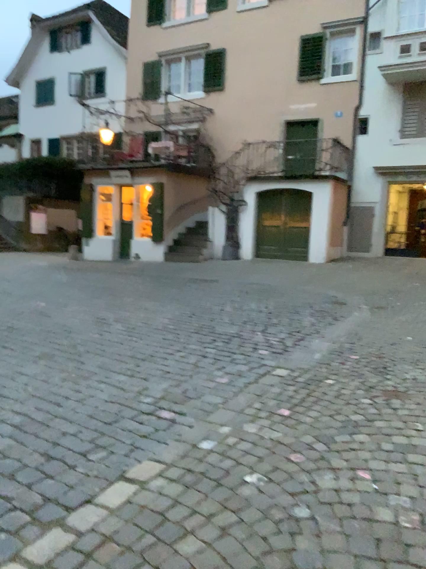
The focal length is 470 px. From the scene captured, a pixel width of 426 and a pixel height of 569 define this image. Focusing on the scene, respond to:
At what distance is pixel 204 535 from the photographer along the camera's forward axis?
73.6 inches

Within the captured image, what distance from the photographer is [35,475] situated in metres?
2.30

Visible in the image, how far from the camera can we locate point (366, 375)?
375cm

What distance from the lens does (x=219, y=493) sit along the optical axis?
2137 mm

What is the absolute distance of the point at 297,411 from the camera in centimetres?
305

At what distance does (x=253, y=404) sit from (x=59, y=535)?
5.15 feet

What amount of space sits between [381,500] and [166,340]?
3.01 meters

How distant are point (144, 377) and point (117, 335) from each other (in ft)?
4.15

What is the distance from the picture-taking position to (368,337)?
16.2 feet

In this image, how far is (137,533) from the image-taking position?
6.20ft

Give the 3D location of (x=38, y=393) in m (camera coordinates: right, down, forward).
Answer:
(-1.23, 0.81, 3.33)

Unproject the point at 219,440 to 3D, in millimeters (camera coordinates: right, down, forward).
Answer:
(42, 911, 2656)

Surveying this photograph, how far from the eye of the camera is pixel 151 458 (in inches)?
97.0

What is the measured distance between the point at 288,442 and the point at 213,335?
244 centimetres

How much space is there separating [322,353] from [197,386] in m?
1.43

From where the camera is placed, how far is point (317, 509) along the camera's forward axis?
6.59 feet

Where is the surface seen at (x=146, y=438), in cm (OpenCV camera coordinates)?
(-38, 91, 269)
